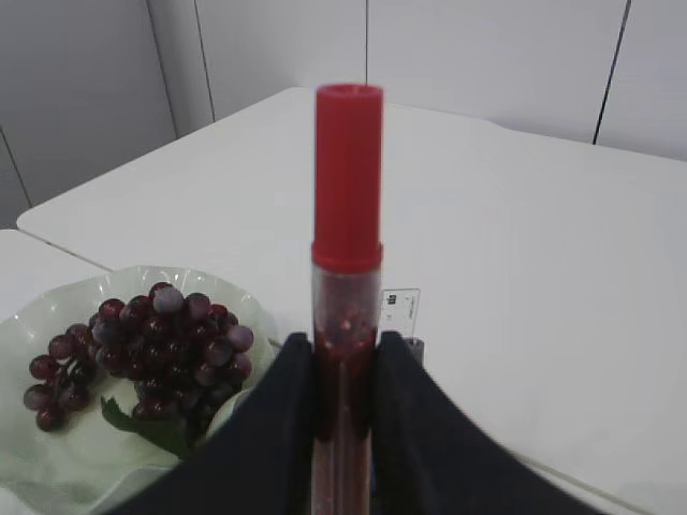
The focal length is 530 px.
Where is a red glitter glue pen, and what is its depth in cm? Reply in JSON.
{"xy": [347, 247], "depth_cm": 9.4}
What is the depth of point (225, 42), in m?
1.108
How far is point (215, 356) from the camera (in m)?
0.331
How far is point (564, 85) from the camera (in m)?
0.785
